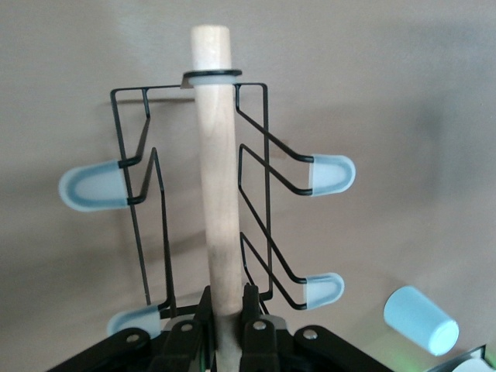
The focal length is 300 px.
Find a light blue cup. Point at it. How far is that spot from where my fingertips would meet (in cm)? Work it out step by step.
Where the fingertips would meet: at (231, 302), depth ≈ 16.4 cm
Light blue cup: at (411, 313), depth ≈ 46.4 cm
Ahead = object depth − fingertip depth = 46.4 − 16.4 = 30.0 cm
Right of the fingertips ≈ 26.1 cm
Down from the fingertips ≈ 13.1 cm
Total distance = √(ahead² + right² + down²) = √(30.0² + 26.1² + 13.1²) = 41.9 cm
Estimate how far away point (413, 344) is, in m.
0.547
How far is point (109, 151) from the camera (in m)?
0.302
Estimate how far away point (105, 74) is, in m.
0.286
